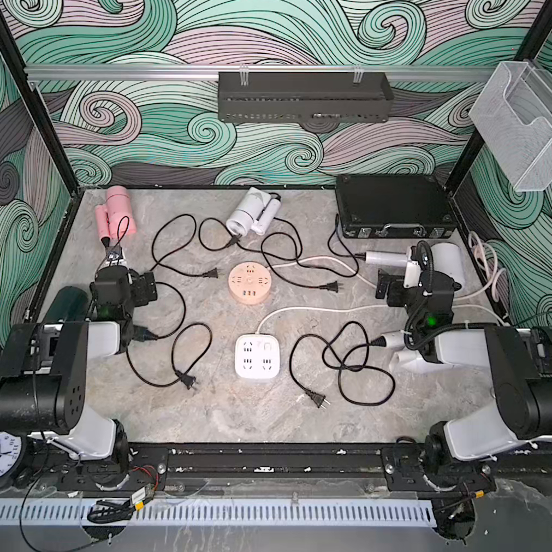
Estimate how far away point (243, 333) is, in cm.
92.0
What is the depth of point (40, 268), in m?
1.091
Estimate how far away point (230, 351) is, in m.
0.899
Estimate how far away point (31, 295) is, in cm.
104.3
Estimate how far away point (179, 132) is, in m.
1.130
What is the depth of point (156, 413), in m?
0.819
